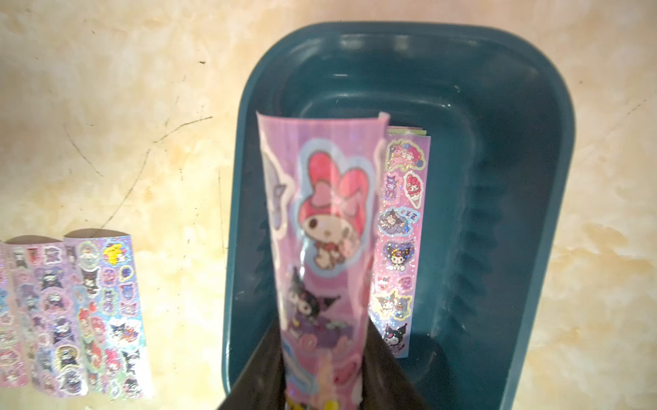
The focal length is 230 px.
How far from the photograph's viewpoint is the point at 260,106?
0.453ft

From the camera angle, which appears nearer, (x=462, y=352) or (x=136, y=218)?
(x=462, y=352)

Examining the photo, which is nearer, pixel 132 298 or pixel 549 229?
pixel 549 229

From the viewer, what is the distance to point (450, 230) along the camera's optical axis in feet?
0.565

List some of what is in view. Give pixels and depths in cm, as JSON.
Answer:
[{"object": "boxed sheet", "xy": [401, 248], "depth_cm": 17.9}]

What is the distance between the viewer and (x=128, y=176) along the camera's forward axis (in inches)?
8.82

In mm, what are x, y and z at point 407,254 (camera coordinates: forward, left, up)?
(180, -68, -42)

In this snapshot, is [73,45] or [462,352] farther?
[73,45]

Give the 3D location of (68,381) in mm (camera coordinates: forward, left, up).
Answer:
(267, 292, -200)

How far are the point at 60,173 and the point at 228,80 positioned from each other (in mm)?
208

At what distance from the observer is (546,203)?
0.107 meters

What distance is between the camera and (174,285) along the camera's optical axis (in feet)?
0.749

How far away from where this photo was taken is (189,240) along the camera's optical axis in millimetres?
220

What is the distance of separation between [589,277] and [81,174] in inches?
17.57

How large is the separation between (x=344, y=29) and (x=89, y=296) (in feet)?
1.123

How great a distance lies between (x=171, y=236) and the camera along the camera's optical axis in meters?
0.223

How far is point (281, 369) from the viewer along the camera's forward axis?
7.2 centimetres

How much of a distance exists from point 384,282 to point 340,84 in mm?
144
